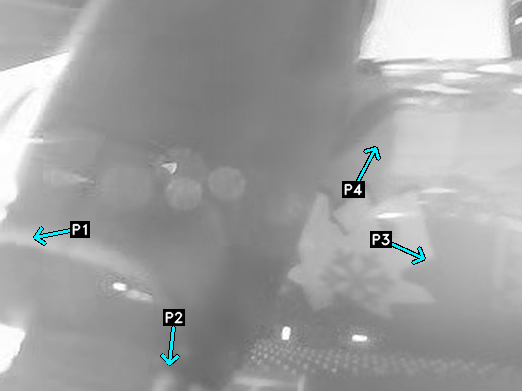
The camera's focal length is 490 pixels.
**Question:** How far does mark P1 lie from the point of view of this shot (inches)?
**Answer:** 2.2

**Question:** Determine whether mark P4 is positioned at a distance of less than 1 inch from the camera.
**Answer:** no

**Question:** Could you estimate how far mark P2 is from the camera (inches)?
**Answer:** 2.2

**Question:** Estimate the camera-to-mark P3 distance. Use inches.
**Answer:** 2.8

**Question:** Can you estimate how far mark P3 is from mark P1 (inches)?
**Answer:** 2.0

